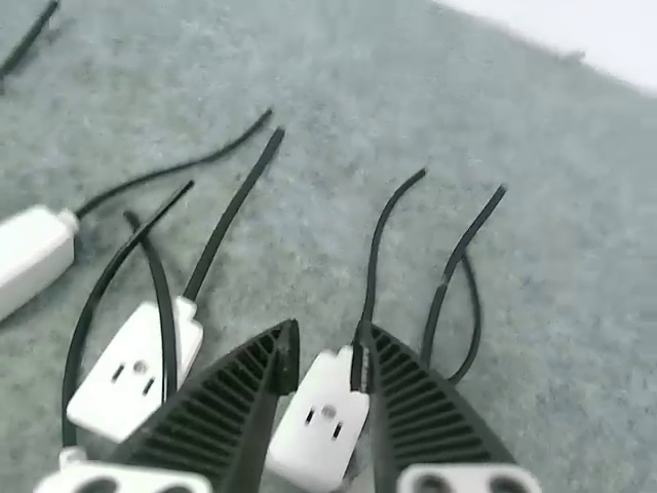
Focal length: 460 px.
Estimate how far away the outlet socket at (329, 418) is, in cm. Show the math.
Physical size ≈ 3.1 cm
Opposite edges: (292, 400), (360, 434)
Size in the image = √((360 − 292)² + (434 − 400)²) = 76 px
Distance from the camera = focal length × physical size ÷ size in the image = 460 × 3.1 ÷ 76 = 18.8 cm
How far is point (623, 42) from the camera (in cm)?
41.6
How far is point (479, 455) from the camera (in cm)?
8.1
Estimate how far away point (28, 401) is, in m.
0.175
